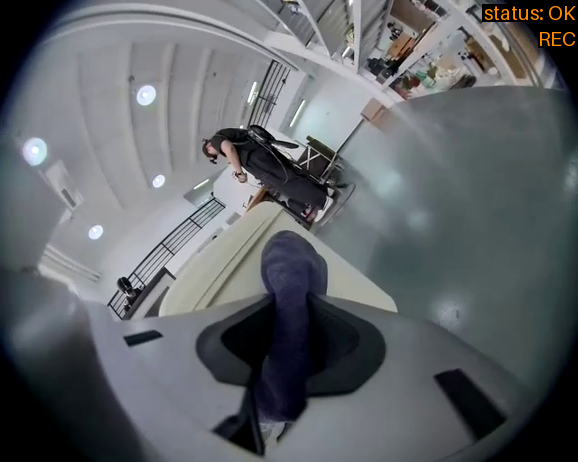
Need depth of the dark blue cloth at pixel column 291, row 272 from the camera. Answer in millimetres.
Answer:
104
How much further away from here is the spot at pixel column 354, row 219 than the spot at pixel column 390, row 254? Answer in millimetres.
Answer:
390
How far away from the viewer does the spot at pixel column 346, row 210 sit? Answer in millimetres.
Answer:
973
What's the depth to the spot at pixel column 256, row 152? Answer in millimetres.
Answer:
1208
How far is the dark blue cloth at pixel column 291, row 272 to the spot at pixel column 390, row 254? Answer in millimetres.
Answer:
435
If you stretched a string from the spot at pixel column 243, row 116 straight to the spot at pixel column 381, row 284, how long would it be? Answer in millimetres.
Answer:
9011
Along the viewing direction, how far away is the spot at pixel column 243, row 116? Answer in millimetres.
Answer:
6130
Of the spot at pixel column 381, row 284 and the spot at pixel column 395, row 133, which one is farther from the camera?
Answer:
spot at pixel column 395, row 133
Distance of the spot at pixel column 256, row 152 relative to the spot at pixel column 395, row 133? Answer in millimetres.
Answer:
1258
